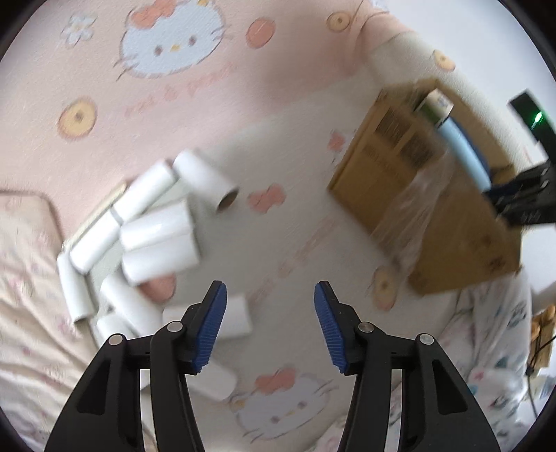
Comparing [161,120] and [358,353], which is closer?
[358,353]

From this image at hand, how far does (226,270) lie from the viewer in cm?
26.6

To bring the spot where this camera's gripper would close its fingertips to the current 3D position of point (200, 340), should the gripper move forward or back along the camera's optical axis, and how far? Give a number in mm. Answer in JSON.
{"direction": "back", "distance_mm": 59}

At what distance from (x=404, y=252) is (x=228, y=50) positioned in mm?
445

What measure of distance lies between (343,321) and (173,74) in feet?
1.287

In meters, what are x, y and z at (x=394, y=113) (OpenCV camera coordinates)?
(0.111, -0.110, 0.153)

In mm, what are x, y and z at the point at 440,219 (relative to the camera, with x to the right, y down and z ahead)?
(178, -13, 181)

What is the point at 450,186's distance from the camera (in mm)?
149

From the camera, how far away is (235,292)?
25.8 cm

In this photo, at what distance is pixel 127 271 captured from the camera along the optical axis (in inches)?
8.14

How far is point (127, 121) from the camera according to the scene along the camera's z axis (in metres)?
0.243

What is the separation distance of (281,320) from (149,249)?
184 millimetres

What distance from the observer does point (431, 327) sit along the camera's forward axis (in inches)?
10.72

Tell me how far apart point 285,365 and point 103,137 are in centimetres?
42.0

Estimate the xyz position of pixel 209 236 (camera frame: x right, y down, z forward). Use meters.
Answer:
(-0.088, 0.006, 0.278)

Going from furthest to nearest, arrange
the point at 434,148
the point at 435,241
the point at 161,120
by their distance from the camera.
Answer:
the point at 161,120 → the point at 435,241 → the point at 434,148

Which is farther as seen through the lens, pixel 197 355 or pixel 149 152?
pixel 149 152

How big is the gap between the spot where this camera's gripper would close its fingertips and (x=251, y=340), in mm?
147

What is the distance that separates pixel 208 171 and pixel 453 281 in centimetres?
36.4

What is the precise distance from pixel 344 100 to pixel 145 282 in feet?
1.756

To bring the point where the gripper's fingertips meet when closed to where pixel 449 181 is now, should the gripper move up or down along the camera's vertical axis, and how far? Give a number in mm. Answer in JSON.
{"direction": "up", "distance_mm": 82}

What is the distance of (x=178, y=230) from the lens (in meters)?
0.241

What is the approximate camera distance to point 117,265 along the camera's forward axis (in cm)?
23.9

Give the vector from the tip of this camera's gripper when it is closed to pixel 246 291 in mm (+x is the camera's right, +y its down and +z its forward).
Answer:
(-36, 40, 130)

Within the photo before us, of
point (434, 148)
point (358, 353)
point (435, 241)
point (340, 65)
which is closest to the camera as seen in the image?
point (358, 353)

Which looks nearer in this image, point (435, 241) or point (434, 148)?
point (434, 148)

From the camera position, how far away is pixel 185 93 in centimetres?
28.6
